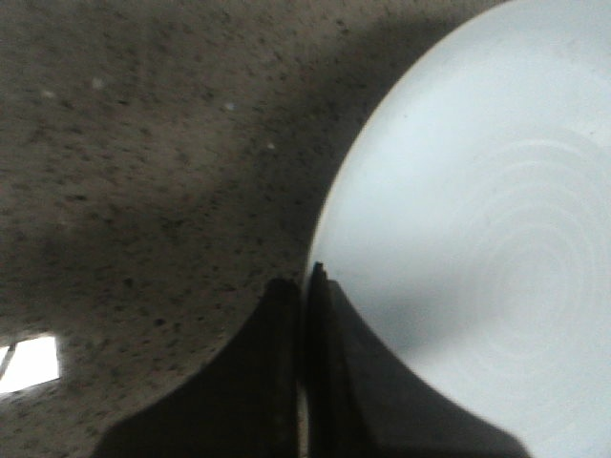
Measured from the camera, the spot at pixel column 234, row 94 is 174 millimetres away.
From the lens, the spot at pixel column 161, row 22 is about 166 millimetres away.
The scene depth at the spot at pixel column 196, row 96 is 169 millimetres.
The camera sees the spot at pixel column 12, row 133 at a depth of 150 millimetres.
The distance from the spot at pixel column 481, row 266 to the spot at pixel column 490, row 36 is 83 millimetres.
In this image, the depth of the spot at pixel column 481, row 266 is roughly 178 millimetres.
